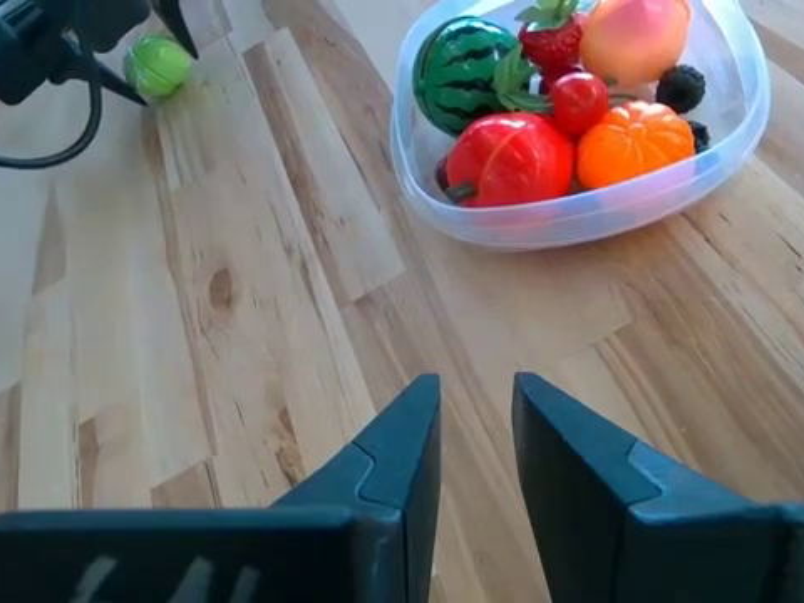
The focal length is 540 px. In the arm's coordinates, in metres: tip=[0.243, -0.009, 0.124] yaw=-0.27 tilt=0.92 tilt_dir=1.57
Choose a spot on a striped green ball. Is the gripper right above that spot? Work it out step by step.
Striped green ball: pixel (463, 49)
Spot straight below the gripper: (568, 507)
Offset right in the picture ~ -0.020 m
Offset up in the picture ~ 0.222 m
Picture right, in the arm's axes = (cos(yaw), sin(yaw)) = (cos(-0.27), sin(-0.27)) = (0.964, -0.267)
Picture up, in the arm's axes = (-sin(yaw), cos(yaw)) = (0.267, 0.964)
Move = offset right * picture right + offset up * picture up = -0.020 * (0.964, -0.267) + 0.222 * (0.267, 0.964) = (0.040, 0.219) m
Target = tip + move = (0.243, -0.009) + (0.040, 0.219) = (0.283, 0.210) m
Distance to move = sqrt(0.040**2 + 0.219**2) = 0.223 m
Lined up (within 0.02 m)? 0.223 >= 0.02, so no
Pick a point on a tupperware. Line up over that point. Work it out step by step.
Tupperware: pixel (585, 216)
Spot straight below the gripper: (568, 507)
Offset right in the picture ~ 0.027 m
Offset up in the picture ~ 0.121 m
Picture right, in the arm's axes = (cos(yaw), sin(yaw)) = (cos(-0.27), sin(-0.27)) = (0.964, -0.267)
Picture up, in the arm's axes = (-sin(yaw), cos(yaw)) = (0.267, 0.964)
Move = offset right * picture right + offset up * picture up = 0.027 * (0.964, -0.267) + 0.121 * (0.267, 0.964) = (0.058, 0.109) m
Target = tip + move = (0.243, -0.009) + (0.058, 0.109) = (0.301, 0.100) m
Distance to move = sqrt(0.058**2 + 0.109**2) = 0.123 m
Lined up before moving (within 0.02 m)? 0.123 >= 0.02, so no
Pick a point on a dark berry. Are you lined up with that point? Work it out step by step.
Dark berry: pixel (682, 82)
Spot straight below the gripper: (568, 507)
Offset right in the picture ~ 0.085 m
Offset up in the picture ~ 0.198 m
Picture right, in the arm's axes = (cos(yaw), sin(yaw)) = (cos(-0.27), sin(-0.27)) = (0.964, -0.267)
Picture up, in the arm's axes = (-sin(yaw), cos(yaw)) = (0.267, 0.964)
Move = offset right * picture right + offset up * picture up = 0.085 * (0.964, -0.267) + 0.198 * (0.267, 0.964) = (0.135, 0.168) m
Target = tip + move = (0.243, -0.009) + (0.135, 0.168) = (0.378, 0.159) m
Distance to move = sqrt(0.135**2 + 0.168**2) = 0.216 m
Lined up (within 0.02 m)? 0.216 >= 0.02, so no
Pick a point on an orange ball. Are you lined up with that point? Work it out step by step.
Orange ball: pixel (639, 141)
Spot straight below the gripper: (568, 507)
Offset right in the picture ~ 0.057 m
Offset up in the picture ~ 0.155 m
Picture right, in the arm's axes = (cos(yaw), sin(yaw)) = (cos(-0.27), sin(-0.27)) = (0.964, -0.267)
Picture up, in the arm's axes = (-sin(yaw), cos(yaw)) = (0.267, 0.964)
Move = offset right * picture right + offset up * picture up = 0.057 * (0.964, -0.267) + 0.155 * (0.267, 0.964) = (0.096, 0.134) m
Target = tip + move = (0.243, -0.009) + (0.096, 0.134) = (0.339, 0.125) m
Distance to move = sqrt(0.096**2 + 0.134**2) = 0.165 m
Lined up (within 0.02 m)? 0.165 >= 0.02, so no
